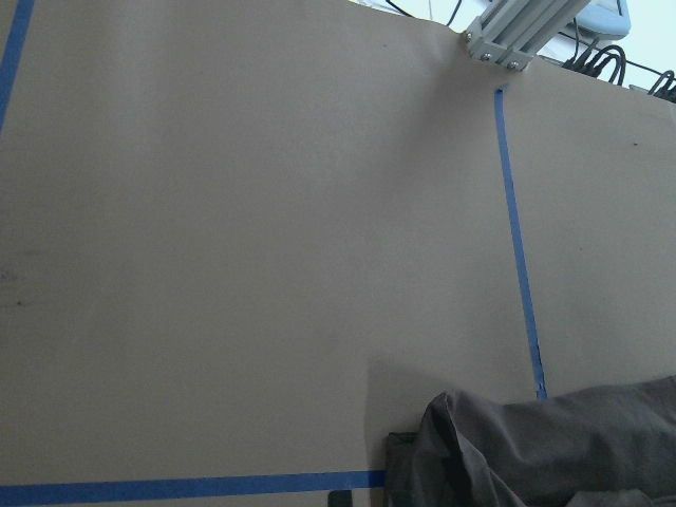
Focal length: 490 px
[request] Work out how far the surface at (190, 134) is from the surface at (418, 486). [inches]
[reply] 11.1
[request] Depth estimate for the surface at (251, 150), please. [inches]
[reply] 14.4
[request] Tell me the distance from the viewpoint to the surface at (148, 260). [inches]
[reply] 12.3
